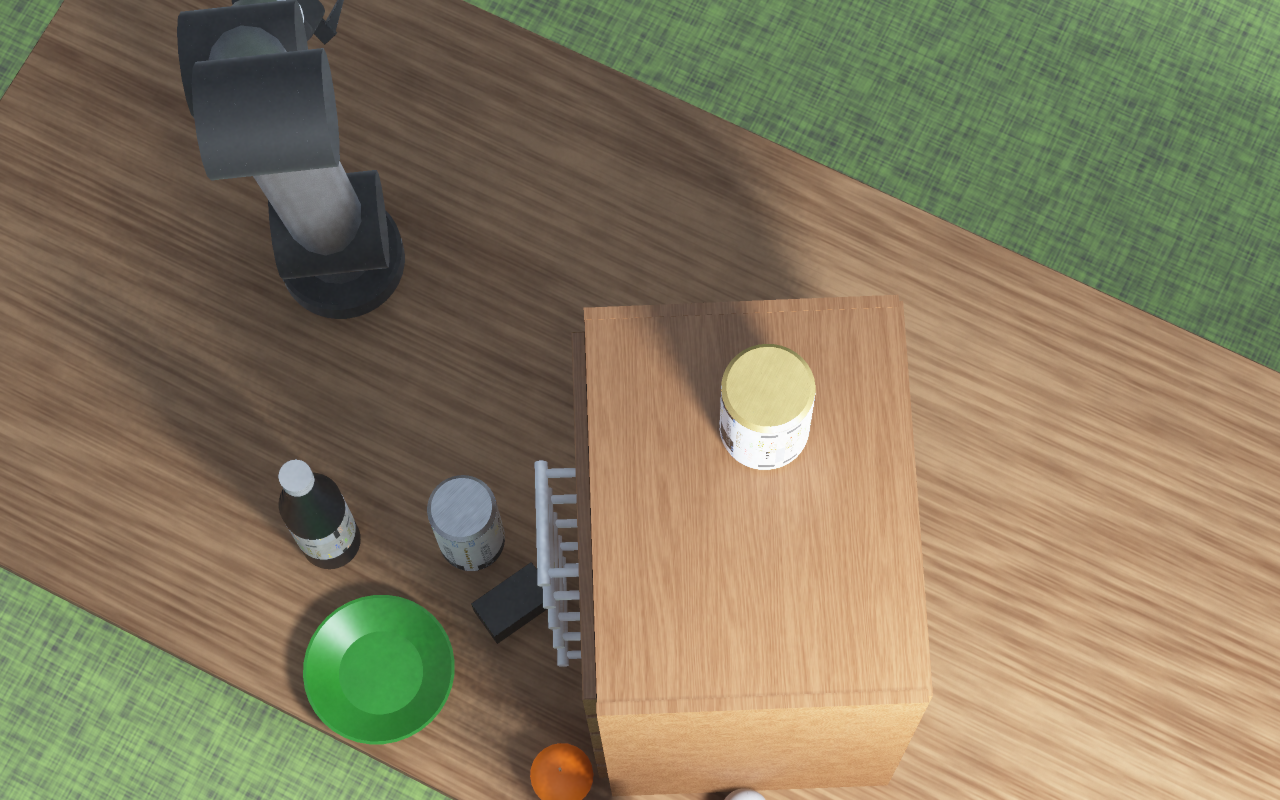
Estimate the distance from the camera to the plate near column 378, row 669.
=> 7.8 ft
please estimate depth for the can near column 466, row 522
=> 7.5 ft
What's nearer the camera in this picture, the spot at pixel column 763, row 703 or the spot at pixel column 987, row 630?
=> the spot at pixel column 763, row 703
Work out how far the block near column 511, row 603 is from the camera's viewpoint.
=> 7.7 ft
